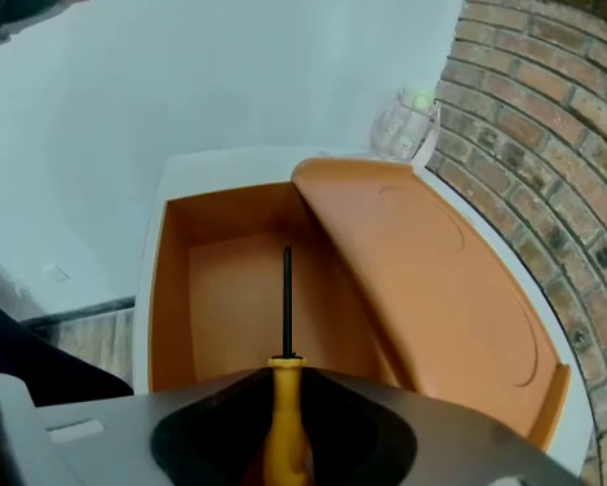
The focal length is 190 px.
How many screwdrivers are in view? One
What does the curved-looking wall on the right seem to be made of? Brick
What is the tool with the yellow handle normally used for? Turning screws
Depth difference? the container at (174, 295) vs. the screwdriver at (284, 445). 3.7 centimeters.
